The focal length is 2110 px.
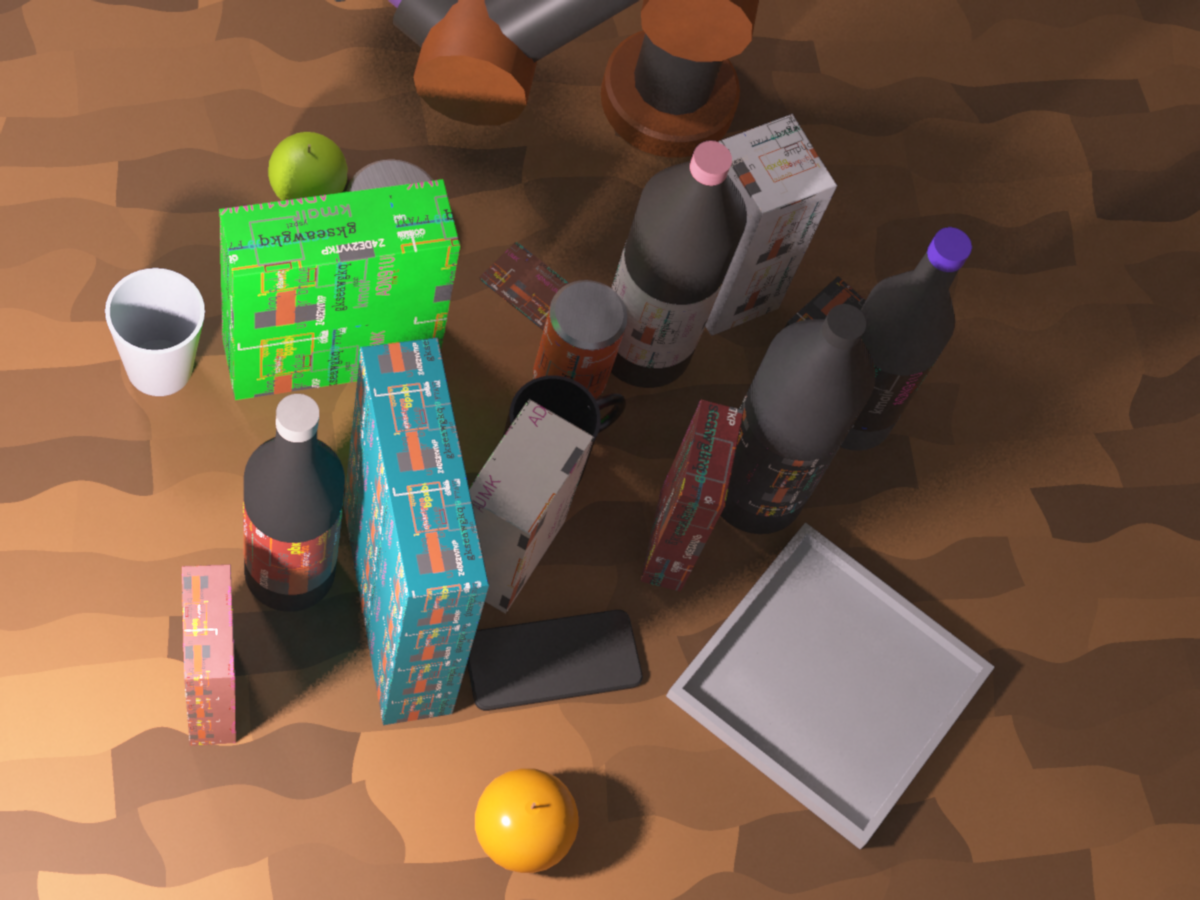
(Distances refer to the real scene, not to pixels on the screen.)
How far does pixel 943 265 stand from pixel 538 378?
354 millimetres

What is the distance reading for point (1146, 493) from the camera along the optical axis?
191.7 centimetres

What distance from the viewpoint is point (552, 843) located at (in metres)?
1.632

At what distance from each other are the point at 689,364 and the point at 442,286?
281mm

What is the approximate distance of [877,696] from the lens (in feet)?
5.876

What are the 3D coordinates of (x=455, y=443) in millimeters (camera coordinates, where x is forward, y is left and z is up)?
(1507, 103, 5)

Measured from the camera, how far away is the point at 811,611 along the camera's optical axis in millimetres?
1815

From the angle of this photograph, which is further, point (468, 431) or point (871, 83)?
point (871, 83)

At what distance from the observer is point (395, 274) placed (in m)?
1.684

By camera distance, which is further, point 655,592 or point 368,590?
point 655,592

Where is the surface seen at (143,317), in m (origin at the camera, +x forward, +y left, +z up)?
(1.794, 0.388, 0.113)

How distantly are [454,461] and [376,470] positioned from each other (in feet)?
0.222

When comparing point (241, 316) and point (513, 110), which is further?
point (513, 110)

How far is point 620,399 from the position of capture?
179.4 centimetres

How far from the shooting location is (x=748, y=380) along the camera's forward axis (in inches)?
74.96

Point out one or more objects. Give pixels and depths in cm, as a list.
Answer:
- bottle (907, 334): 171.0 cm

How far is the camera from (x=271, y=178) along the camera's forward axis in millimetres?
1873

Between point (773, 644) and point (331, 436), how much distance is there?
0.419 metres
